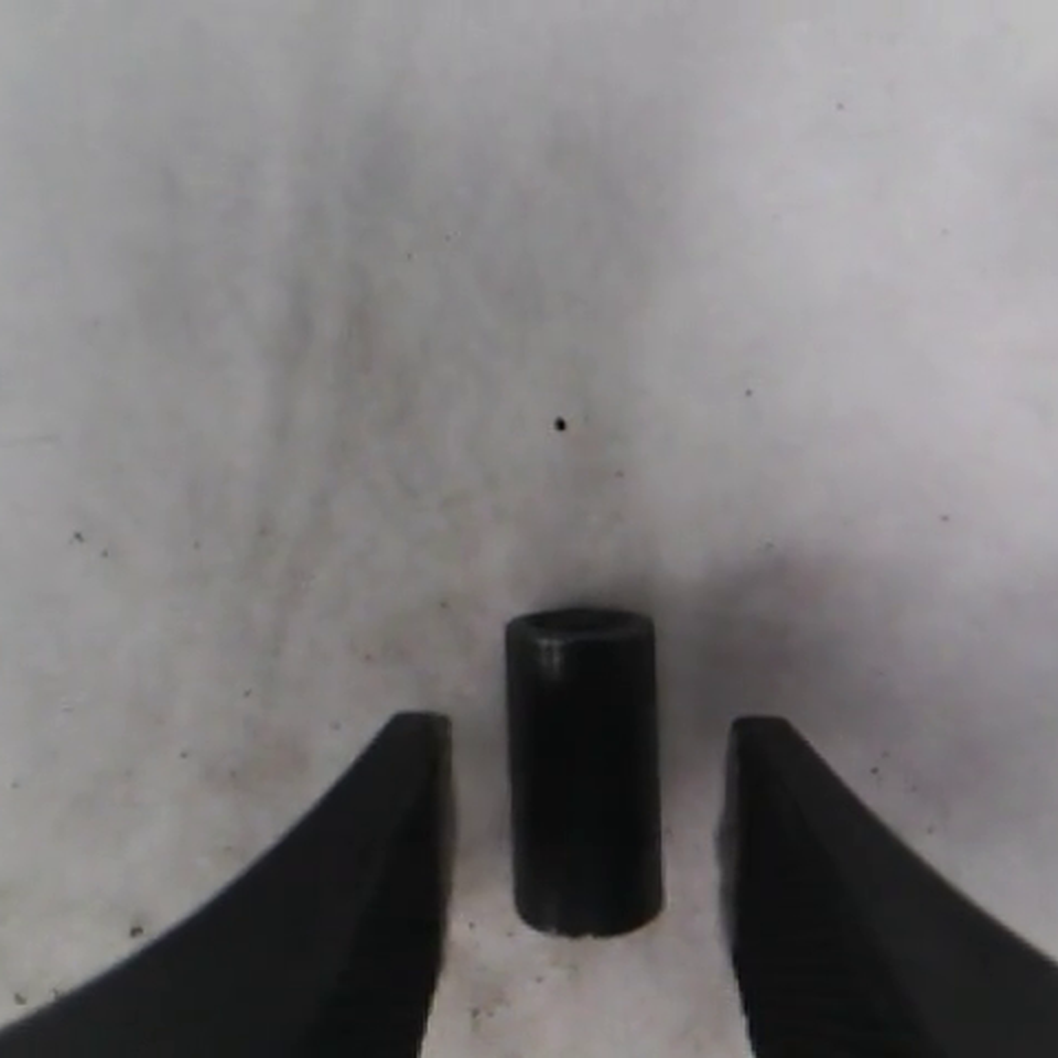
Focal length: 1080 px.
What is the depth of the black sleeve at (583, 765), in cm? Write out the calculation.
Physical size ~ 3.7 cm
Edges: (579, 609), (588, 935)
Size in the image = sqrt((588 - 579)**2 + (935 - 609)**2) = 326 px
Depth = focal length * physical size / size in the image = 1080 * 3.7 / 326 = 12.3 cm
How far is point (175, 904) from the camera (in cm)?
13.9
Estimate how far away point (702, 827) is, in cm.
13.9
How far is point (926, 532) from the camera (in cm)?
13.7
